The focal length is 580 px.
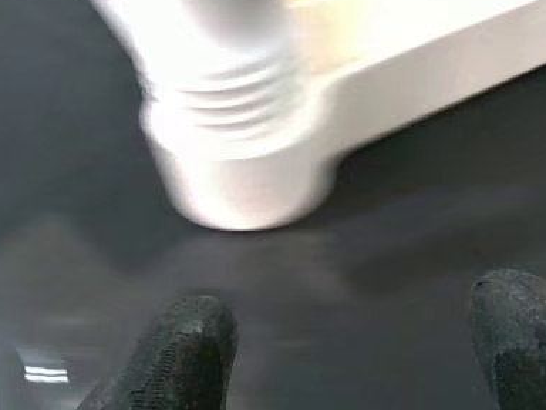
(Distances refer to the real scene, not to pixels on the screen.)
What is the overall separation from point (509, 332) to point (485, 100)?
188 millimetres

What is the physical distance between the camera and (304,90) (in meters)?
0.185

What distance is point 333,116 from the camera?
0.204m

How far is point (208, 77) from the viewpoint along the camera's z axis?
0.552 feet

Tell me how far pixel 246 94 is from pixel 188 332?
0.336 ft

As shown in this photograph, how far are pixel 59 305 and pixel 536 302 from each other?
165 mm

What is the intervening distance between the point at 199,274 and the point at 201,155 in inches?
1.67

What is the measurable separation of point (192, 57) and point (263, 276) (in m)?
0.077

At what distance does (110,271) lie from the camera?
0.208 metres

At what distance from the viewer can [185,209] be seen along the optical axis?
0.722 feet

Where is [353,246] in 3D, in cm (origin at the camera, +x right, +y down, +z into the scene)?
(2.9, 1.5, 20.6)

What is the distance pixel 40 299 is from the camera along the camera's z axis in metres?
0.203

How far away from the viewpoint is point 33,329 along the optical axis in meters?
0.194

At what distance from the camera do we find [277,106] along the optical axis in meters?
0.179

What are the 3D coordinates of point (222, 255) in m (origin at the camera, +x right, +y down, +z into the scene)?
(-0.018, 0.018, 0.209)

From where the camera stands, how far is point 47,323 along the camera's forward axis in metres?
0.195

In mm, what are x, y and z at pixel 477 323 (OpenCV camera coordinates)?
(34, 20, 93)
